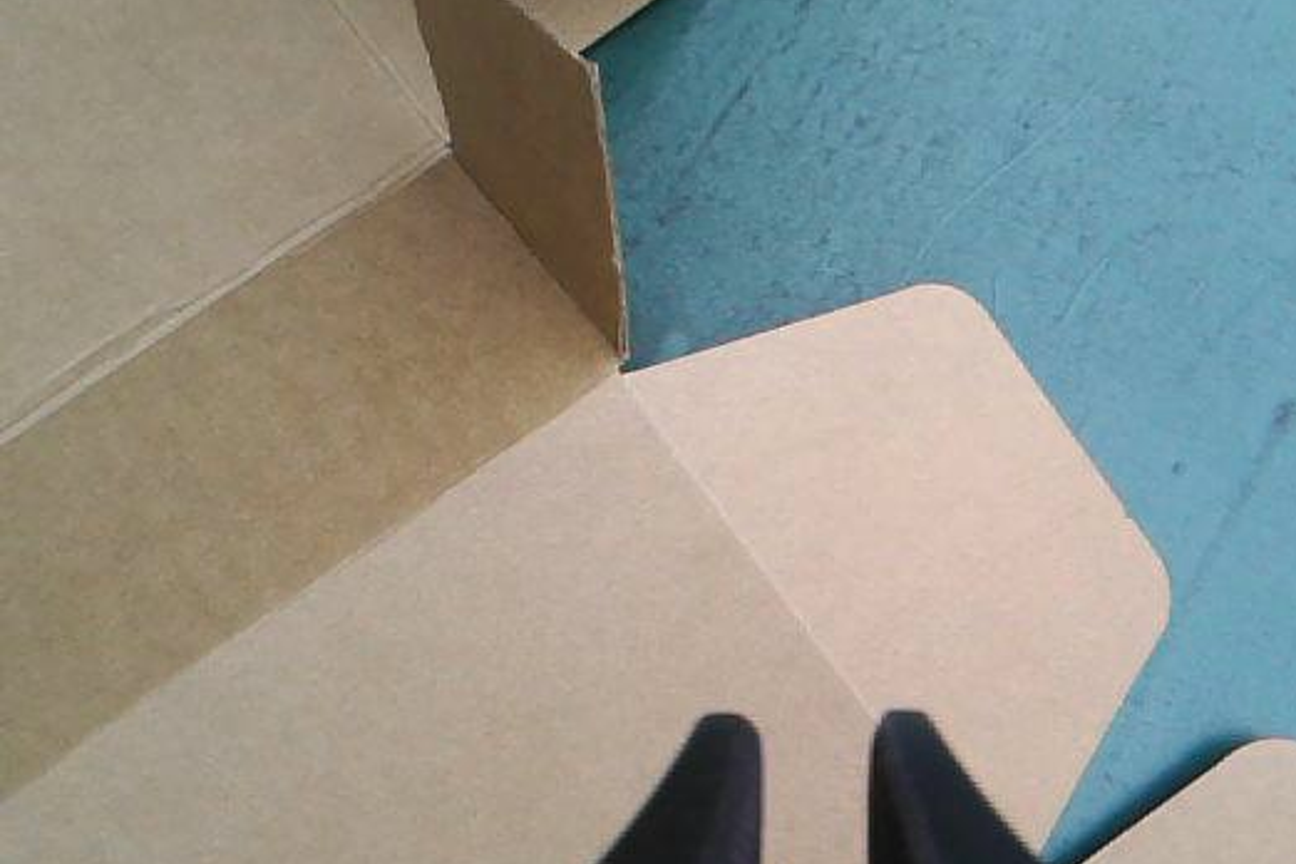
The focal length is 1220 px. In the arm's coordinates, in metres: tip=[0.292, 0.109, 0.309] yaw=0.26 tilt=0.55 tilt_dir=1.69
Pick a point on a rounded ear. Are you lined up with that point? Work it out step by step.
Rounded ear: pixel (969, 490)
Spot straight below the gripper: (722, 733)
Error right in the picture ~ 0.071 m
Error up in the picture ~ 0.072 m
Picture right, in the arm's axes = (cos(yaw), sin(yaw)) = (cos(0.26), sin(0.26)) = (0.966, 0.257)
Picture up, in the arm's axes = (-sin(yaw), cos(yaw)) = (-0.257, 0.966)
Move = error right * picture right + error up * picture up = 0.071 * (0.966, 0.257) + 0.072 * (-0.257, 0.966) = (0.050, 0.088) m
Goal = tip + move = (0.292, 0.109) + (0.050, 0.088) = (0.342, 0.197) m
Length of the move = sqrt(0.050**2 + 0.088**2) = 0.101 m
Lined up (within 0.02 m)? 0.101 >= 0.02, so no
